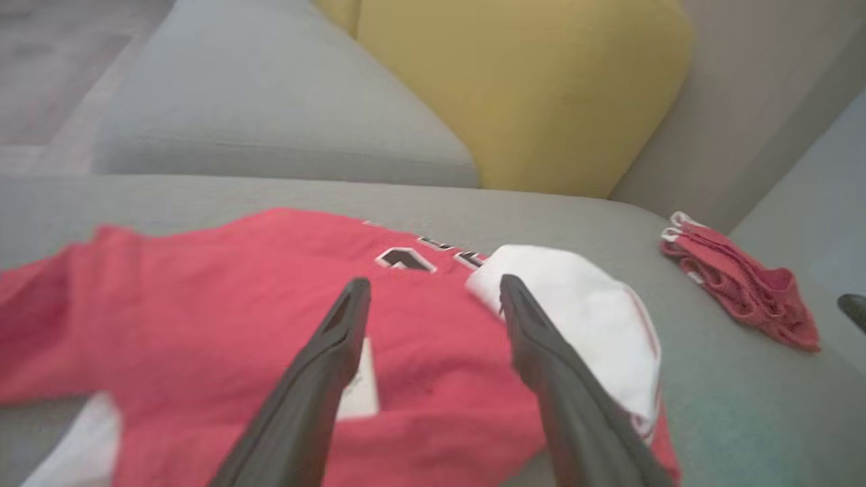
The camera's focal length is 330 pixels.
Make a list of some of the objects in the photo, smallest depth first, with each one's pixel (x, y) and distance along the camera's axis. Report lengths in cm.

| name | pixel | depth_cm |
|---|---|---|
| folded red cloth | [189, 334] | 12.6 |
| gray cushion | [745, 408] | 24.3 |
| folded red cloth | [770, 302] | 32.6 |
| gray cushion | [244, 88] | 46.8 |
| yellow cushion | [562, 97] | 52.9 |

